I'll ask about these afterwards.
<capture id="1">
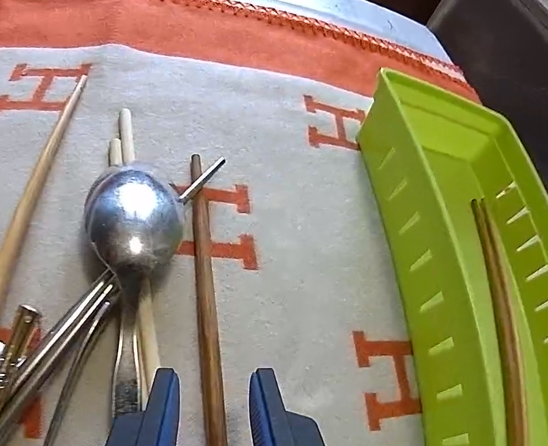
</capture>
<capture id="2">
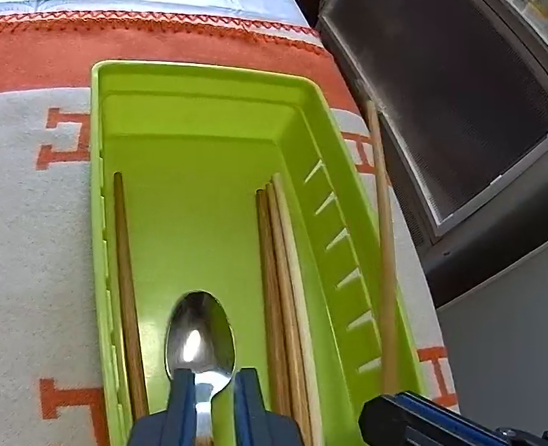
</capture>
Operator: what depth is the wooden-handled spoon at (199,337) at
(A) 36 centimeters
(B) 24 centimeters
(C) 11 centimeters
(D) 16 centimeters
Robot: D
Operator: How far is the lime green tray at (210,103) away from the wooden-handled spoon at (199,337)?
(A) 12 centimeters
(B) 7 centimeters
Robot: A
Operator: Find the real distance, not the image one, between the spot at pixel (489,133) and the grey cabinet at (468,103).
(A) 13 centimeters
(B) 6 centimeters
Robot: B
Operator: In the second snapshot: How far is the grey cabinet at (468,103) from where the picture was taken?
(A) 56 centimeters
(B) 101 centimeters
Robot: A
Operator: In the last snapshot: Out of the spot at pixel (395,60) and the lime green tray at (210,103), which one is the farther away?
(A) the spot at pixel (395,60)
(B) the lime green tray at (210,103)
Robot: A
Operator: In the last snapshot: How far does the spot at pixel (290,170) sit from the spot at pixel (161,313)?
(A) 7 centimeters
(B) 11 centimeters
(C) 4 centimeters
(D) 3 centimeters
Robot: B
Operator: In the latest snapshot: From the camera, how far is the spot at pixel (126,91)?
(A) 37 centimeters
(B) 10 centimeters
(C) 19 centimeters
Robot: C
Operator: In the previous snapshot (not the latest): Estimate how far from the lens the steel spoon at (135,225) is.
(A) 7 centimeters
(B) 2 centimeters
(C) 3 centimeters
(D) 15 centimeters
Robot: D
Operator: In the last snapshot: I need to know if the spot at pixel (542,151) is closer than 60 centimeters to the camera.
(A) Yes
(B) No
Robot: A
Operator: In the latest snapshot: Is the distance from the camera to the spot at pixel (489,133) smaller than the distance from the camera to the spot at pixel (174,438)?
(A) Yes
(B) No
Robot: B
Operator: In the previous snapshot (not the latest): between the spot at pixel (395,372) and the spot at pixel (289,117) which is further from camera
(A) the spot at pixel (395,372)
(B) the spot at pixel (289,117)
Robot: B
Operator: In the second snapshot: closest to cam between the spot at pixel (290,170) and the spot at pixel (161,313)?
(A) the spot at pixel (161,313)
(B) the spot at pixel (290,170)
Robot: A
